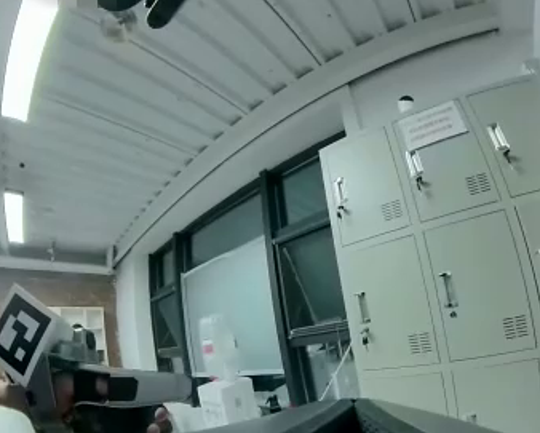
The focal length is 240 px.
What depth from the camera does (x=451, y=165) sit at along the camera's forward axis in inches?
25.48

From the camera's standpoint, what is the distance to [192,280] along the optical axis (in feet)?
10.000

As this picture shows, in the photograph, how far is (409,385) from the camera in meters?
0.524

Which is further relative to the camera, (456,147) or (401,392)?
(456,147)

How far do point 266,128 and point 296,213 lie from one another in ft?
2.429

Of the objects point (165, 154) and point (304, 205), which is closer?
point (304, 205)

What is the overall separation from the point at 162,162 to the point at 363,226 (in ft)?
7.986

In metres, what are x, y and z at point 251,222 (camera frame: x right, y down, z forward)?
(-0.182, 0.062, 2.539)

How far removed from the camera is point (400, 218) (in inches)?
28.31

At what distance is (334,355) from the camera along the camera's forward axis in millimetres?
1574

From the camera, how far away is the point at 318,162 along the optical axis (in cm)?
215.9

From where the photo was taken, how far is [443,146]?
685mm

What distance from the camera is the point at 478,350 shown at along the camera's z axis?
42.2 cm

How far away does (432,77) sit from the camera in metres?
1.271

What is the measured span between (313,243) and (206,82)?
1475 mm

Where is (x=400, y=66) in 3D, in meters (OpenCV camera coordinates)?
(0.776, -1.084, 1.462)

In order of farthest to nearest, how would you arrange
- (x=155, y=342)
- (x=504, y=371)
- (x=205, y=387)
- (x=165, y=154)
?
(x=155, y=342), (x=165, y=154), (x=205, y=387), (x=504, y=371)

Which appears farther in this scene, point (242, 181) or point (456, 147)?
point (242, 181)

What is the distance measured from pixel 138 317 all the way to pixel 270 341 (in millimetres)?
2564

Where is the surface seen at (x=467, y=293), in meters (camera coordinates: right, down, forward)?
(0.543, 0.192, 0.500)

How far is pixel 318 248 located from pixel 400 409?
5.971ft

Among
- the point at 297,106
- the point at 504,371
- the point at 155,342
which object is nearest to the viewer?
the point at 504,371

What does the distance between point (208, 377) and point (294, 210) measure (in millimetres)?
2038
